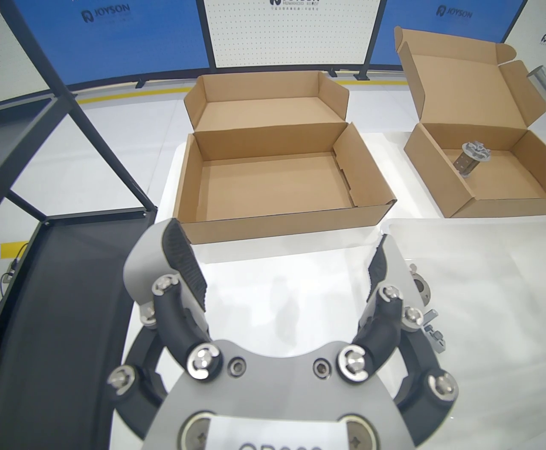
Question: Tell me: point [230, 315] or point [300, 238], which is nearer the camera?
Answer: Point [230, 315]

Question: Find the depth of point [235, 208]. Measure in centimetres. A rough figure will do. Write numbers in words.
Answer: Thirty-seven centimetres

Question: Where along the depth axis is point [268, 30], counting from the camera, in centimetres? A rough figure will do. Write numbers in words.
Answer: One hundred forty-three centimetres

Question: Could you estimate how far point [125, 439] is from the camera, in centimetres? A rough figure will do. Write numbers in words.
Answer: Twenty centimetres

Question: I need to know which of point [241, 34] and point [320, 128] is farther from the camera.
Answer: Point [241, 34]

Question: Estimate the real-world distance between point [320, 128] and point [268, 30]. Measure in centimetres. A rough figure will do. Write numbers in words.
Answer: One hundred sixty-two centimetres

